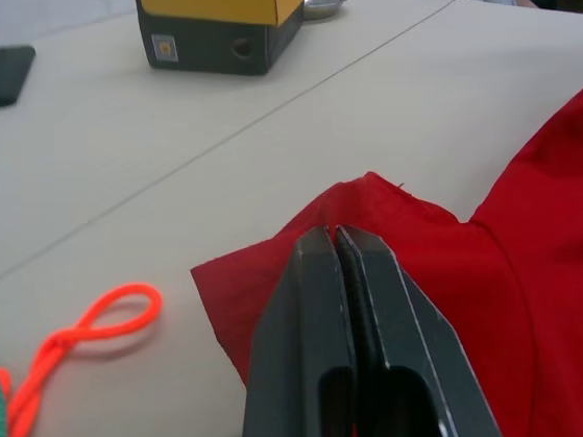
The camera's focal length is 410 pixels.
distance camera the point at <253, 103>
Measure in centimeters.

It's about 37.0 cm away.

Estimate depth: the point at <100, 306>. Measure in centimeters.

Around 19.0 cm.

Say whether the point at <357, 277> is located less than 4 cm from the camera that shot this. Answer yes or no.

no

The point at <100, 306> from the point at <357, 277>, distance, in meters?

0.157 m

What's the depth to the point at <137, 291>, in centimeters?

The point at <137, 291> sits about 19.6 cm away.

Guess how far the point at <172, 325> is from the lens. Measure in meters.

Depth: 0.181 m.

